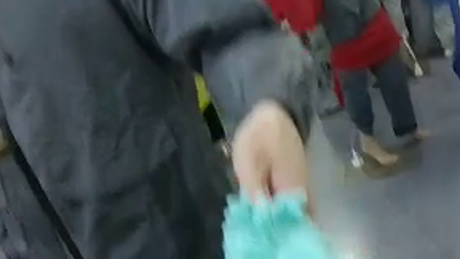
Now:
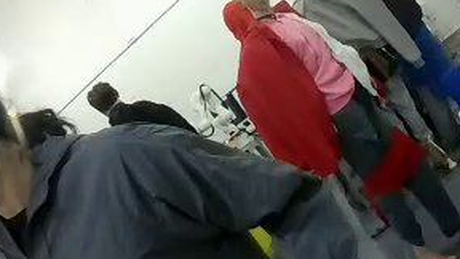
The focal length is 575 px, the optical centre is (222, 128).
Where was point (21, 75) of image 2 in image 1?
out of view
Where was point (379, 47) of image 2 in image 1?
out of view
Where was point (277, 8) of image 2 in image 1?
out of view
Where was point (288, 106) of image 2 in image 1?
out of view
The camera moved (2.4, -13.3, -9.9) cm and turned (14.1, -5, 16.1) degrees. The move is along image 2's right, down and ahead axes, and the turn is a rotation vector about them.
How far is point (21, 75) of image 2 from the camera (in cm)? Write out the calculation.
Match in image 1: out of view, so can't triangulate
Depth by eye: about 588.8 cm
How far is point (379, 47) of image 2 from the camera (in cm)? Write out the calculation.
Match in image 1: out of view, so can't triangulate
Depth by eye: about 313.4 cm
